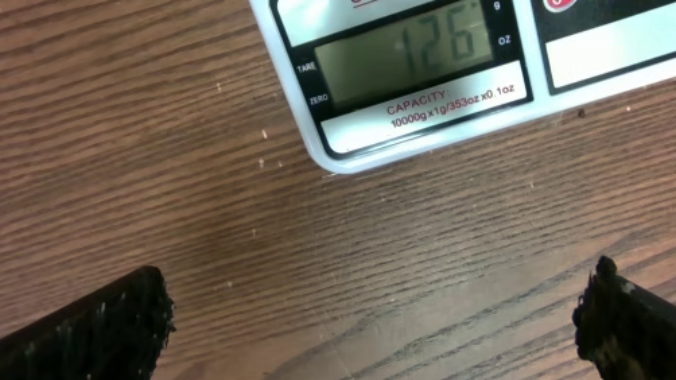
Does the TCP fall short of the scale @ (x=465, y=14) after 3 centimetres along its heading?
yes
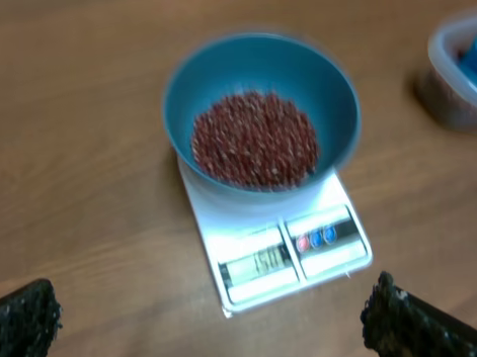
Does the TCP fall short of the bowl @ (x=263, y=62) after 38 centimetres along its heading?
no
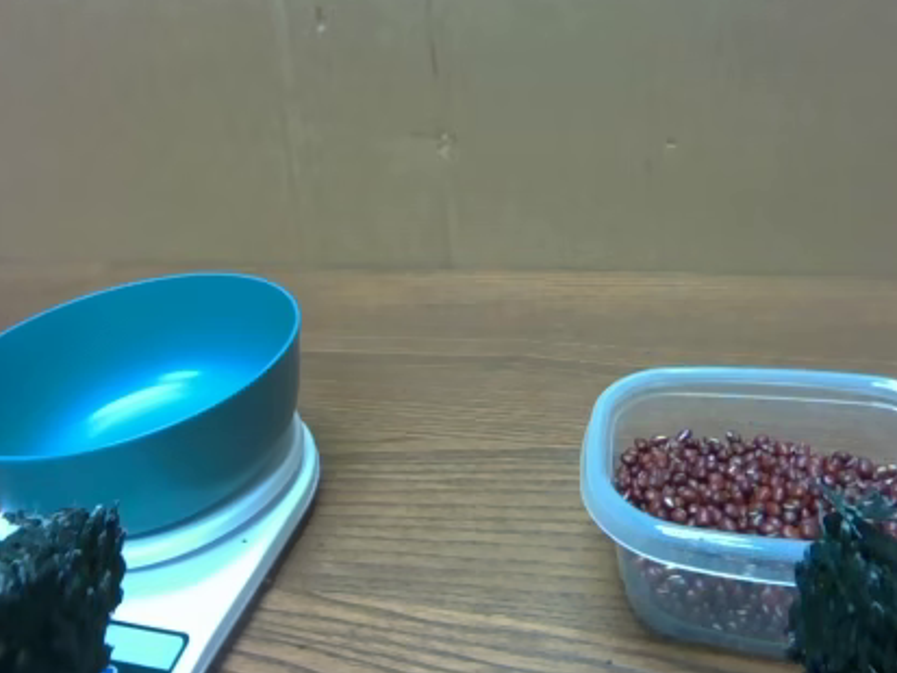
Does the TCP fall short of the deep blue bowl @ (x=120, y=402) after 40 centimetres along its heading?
no
